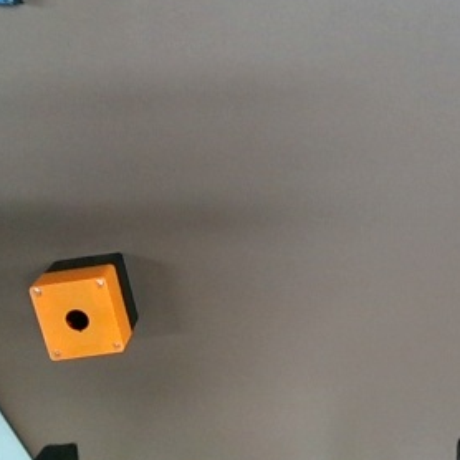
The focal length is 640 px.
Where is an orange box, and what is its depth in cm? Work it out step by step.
Position in the image: (81, 298)
Edge pixels: (37, 315), (133, 299)
Apparent size = √((133 - 37)² + (315 - 299)²) = 97 px
Physical size ≈ 8.9 cm
Depth = focal length × physical size / apparent size = 640 × 8.9 / 97 = 58.7 cm
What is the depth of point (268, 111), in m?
0.594
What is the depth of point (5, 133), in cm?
59.5
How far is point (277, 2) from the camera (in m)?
0.562
